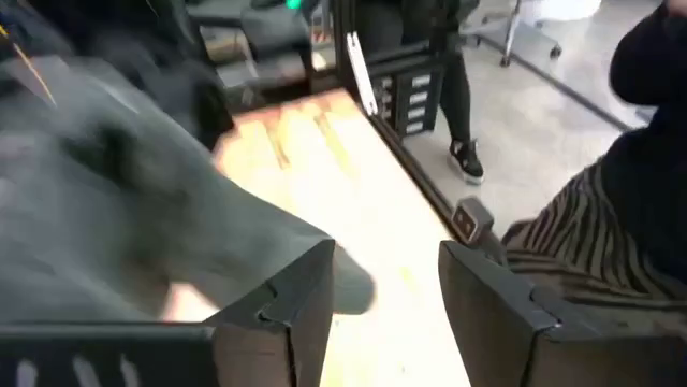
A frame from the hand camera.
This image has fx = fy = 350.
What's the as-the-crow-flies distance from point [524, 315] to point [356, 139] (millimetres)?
I'd say 610 millimetres.

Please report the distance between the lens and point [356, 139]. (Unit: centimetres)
About 65.8 centimetres from the camera.

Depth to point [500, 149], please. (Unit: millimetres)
2087 millimetres.

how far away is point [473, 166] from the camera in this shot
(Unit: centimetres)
Depth: 184.2 centimetres.

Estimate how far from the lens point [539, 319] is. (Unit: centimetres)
6.0 centimetres or so.

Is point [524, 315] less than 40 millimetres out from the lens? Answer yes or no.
no

